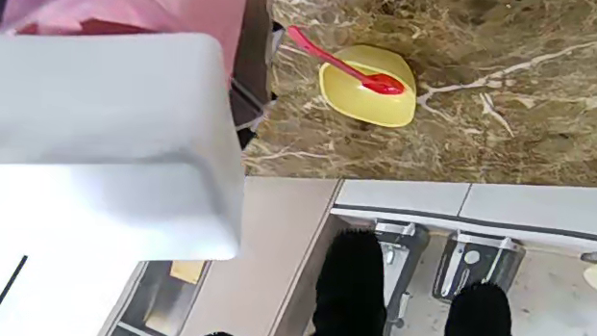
(1) Give the depth of the spot at (197,284) relative to the camera.
a) 588 millimeters
b) 1024 millimeters
Solution: b
(2) Please report the distance between the lens and the spot at (387,0).
a) 433 millimeters
b) 207 millimeters
Solution: a
(3) Identify the one closer to the camera: the spot at (442,189) or the spot at (521,307).
a) the spot at (442,189)
b) the spot at (521,307)
Solution: b
(4) Can you tell if the spot at (485,122) is more than 700 millimeters away from the camera?
a) Yes
b) No
Solution: b
